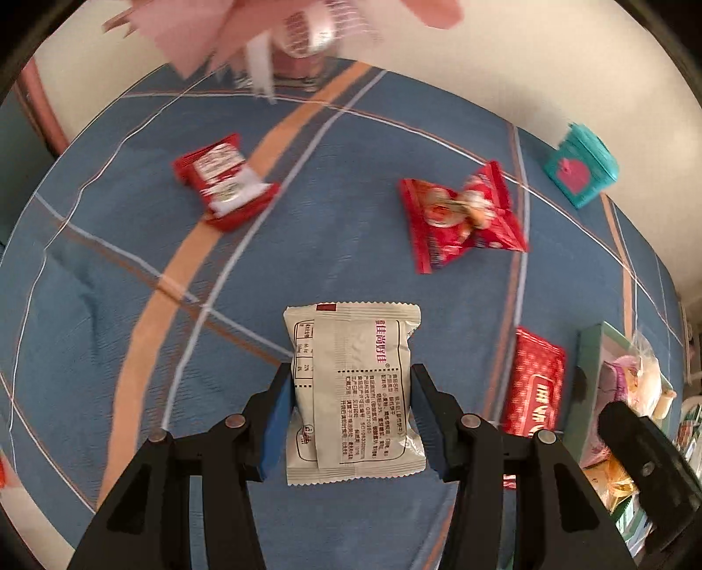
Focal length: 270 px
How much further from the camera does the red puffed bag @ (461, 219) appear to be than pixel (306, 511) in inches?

1.4 inches

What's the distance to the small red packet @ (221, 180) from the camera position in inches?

6.1 inches

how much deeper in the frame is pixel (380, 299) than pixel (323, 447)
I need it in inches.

2.5 inches

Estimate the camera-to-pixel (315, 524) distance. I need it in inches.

4.6 inches

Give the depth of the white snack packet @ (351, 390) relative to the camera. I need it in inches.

4.2 inches

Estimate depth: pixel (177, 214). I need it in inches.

6.6 inches

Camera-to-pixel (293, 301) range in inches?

6.2 inches

